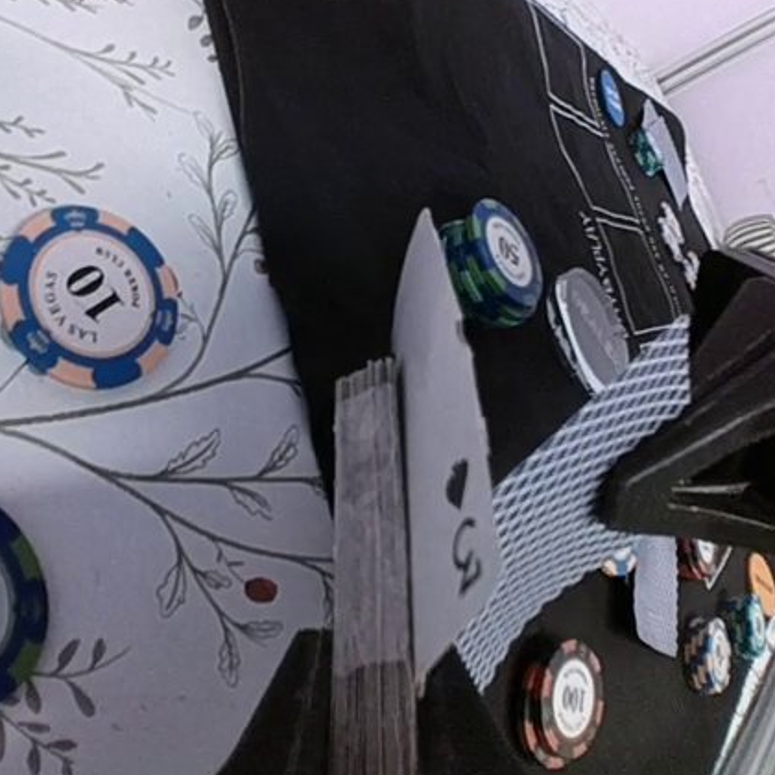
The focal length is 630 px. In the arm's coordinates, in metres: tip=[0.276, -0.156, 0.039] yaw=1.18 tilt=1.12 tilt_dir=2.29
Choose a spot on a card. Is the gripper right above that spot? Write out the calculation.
Card: pixel (445, 445)
Going straight down, the gripper lands at: (249, 648)
Offset right in the image ≈ -0.013 m, after correcting for the viewing angle (in raw pixels, the point is right of the landing spot)
Offset up in the image ≈ 0.027 m
Image right, in the arm's axes = (cos(yaw), sin(yaw)) = (cos(1.18), sin(1.18)) = (0.381, 0.925)
Image up, in the arm's axes = (-sin(yaw), cos(yaw)) = (-0.925, 0.381)
Move = offset right · image right + offset up · image up = -0.013 · (0.381, 0.925) + 0.027 · (-0.925, 0.381) = (-0.030, -0.002) m
Target = tip + move = (0.276, -0.156) + (-0.030, -0.002) = (0.246, -0.158) m
Length of the move = √((-0.030)² + (-0.002)²) = 0.030 m
Lined up (within 0.02 m)? 0.030 ≥ 0.02, so no
